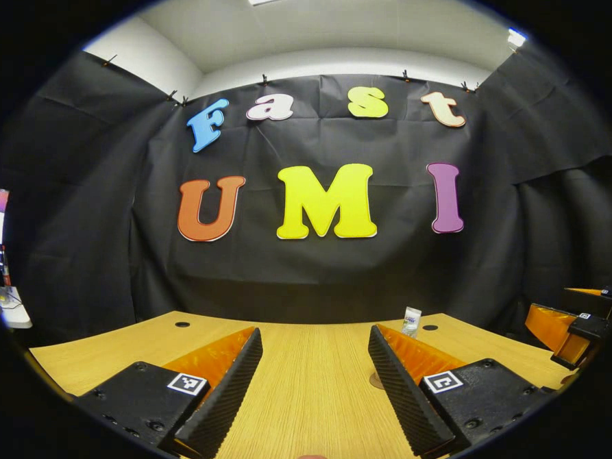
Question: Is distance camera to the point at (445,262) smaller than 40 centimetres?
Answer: no

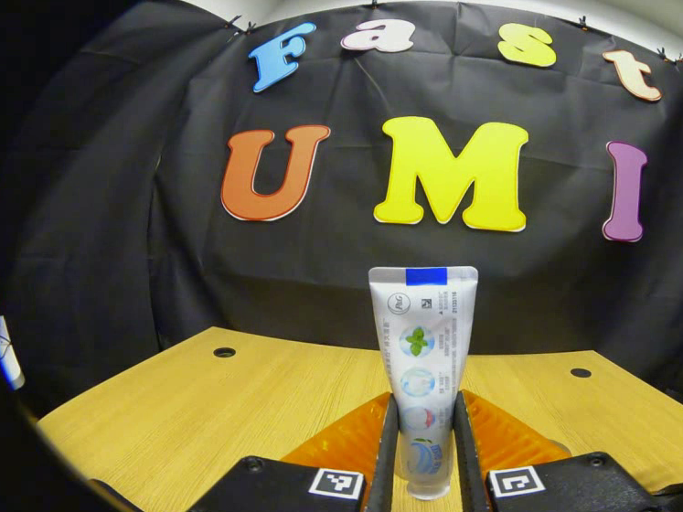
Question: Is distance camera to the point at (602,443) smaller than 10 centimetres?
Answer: no

